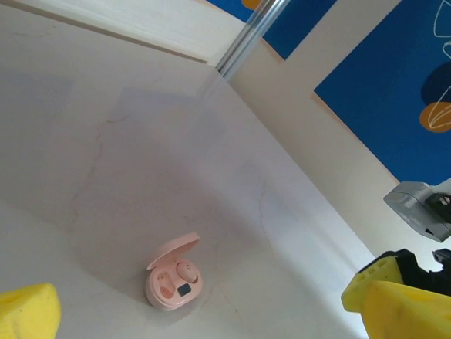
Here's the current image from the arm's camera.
When the pink earbud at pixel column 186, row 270 and the pink lid are compared, the object farther from the robot's fingertips is the pink earbud.
For the pink case at pixel column 169, row 293 to line up with the gripper, a person would need to move it in this view to the right.
